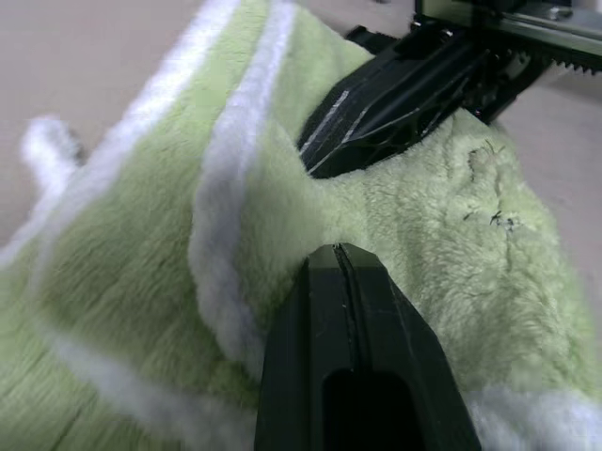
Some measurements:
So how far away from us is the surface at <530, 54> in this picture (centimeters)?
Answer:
approx. 11.6 centimeters
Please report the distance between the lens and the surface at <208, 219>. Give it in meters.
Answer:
approx. 0.075 meters
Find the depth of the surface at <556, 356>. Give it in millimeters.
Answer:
approx. 74 millimeters
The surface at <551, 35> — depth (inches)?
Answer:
approx. 4.3 inches
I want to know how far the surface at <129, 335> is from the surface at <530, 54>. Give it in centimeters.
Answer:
approx. 13.7 centimeters
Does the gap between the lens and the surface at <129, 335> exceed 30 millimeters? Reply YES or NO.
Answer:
YES
